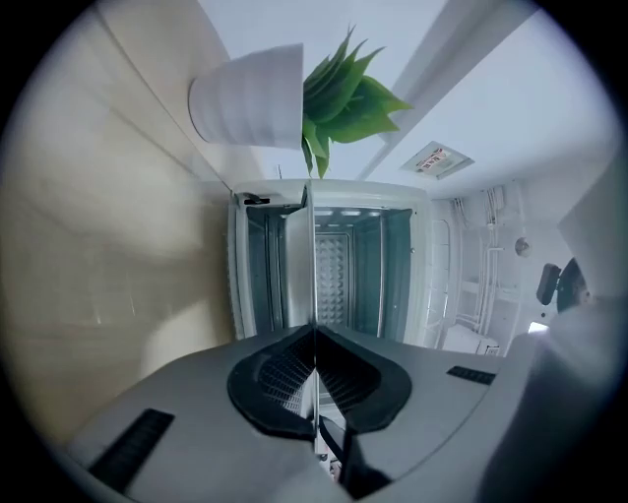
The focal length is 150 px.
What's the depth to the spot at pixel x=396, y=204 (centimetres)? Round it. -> 18 centimeters
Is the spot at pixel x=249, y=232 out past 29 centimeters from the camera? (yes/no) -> no
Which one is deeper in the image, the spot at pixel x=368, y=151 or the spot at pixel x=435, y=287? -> the spot at pixel x=435, y=287
